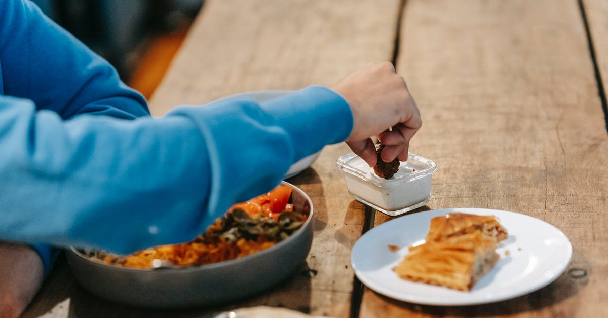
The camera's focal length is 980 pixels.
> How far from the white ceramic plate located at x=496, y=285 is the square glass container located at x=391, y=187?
18.8 cm
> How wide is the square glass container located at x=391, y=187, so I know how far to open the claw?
9.1 cm
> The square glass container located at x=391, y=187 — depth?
102.7 cm
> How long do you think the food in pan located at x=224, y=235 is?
20.6 cm
